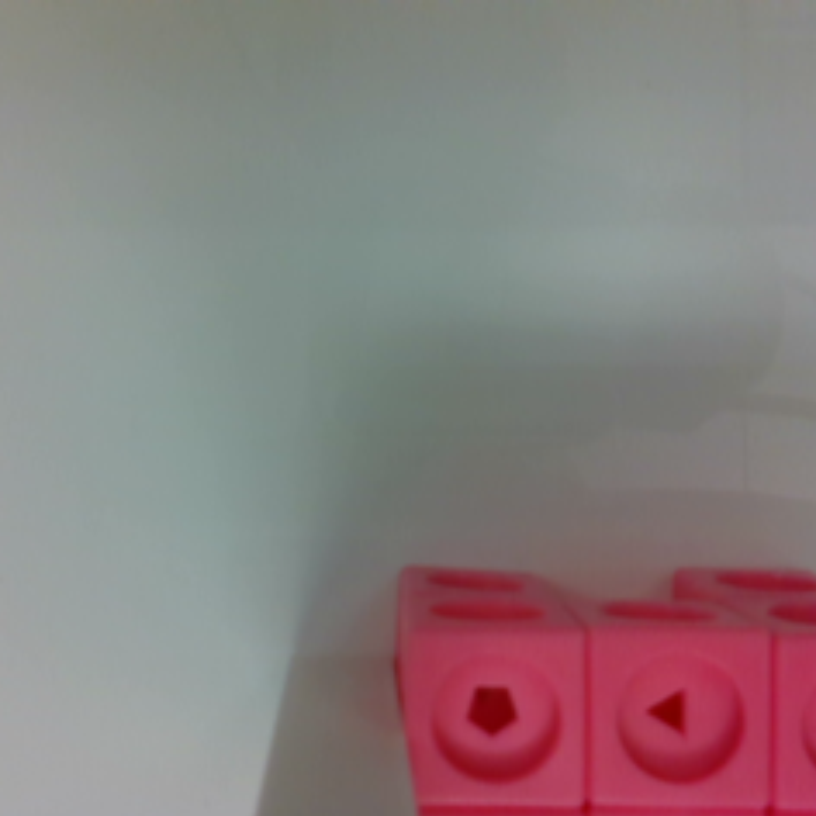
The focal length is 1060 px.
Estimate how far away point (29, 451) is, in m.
0.150
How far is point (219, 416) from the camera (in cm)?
15.0
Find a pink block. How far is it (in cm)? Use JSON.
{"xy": [492, 648], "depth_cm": 11.4}
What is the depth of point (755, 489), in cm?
15.1
